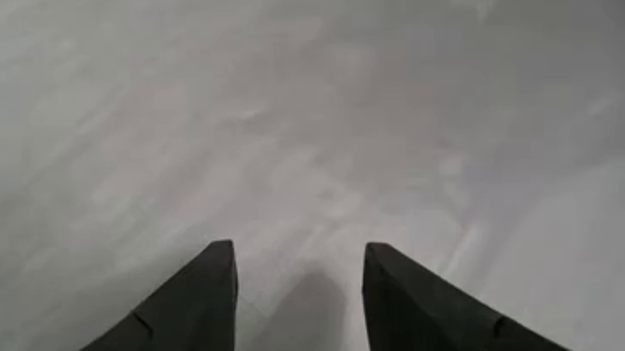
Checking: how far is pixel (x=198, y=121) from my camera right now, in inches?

Roughly 5.2 inches

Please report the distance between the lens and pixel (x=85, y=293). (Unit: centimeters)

Roughly 11.1 centimeters

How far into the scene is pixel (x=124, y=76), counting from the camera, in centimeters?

Roughly 12.7 centimeters

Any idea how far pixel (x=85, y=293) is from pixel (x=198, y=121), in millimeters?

Roughly 48 millimeters

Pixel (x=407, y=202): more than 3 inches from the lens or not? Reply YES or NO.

YES

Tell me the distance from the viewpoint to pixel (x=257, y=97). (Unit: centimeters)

Roughly 14.2 centimeters

